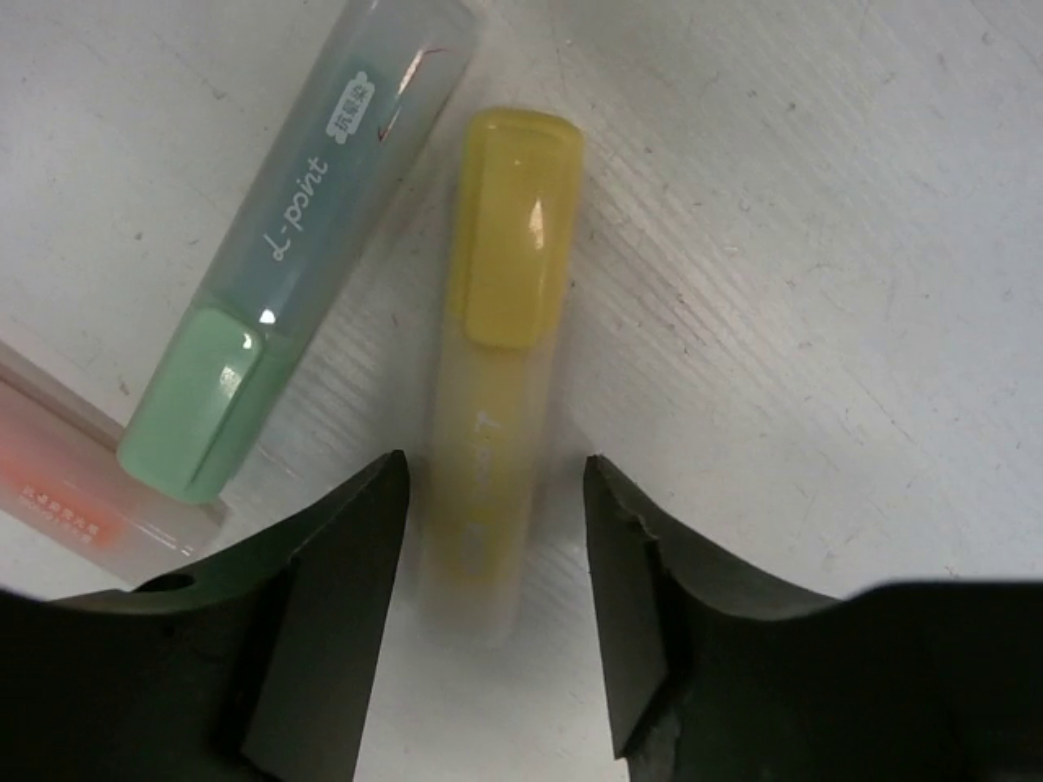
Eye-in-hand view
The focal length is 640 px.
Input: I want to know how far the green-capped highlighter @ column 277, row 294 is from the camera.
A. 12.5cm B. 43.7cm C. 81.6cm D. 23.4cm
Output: A
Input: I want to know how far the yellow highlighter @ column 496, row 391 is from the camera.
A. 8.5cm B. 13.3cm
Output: B
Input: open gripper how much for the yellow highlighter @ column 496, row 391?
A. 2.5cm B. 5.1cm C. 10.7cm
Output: A
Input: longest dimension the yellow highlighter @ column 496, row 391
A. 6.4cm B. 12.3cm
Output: B
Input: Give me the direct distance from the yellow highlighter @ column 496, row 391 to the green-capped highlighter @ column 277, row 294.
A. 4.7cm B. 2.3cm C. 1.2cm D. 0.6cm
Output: A
